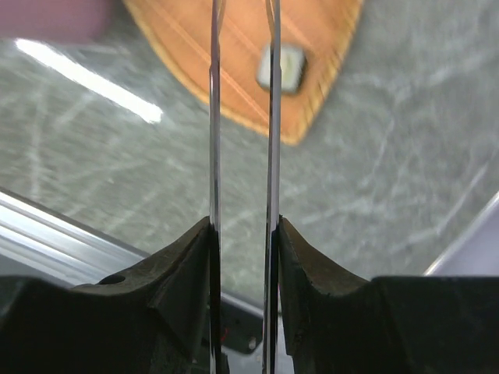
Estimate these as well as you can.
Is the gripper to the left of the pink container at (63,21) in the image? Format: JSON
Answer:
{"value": false}
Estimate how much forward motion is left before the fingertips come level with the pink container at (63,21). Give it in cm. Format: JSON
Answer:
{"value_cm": 21.9}
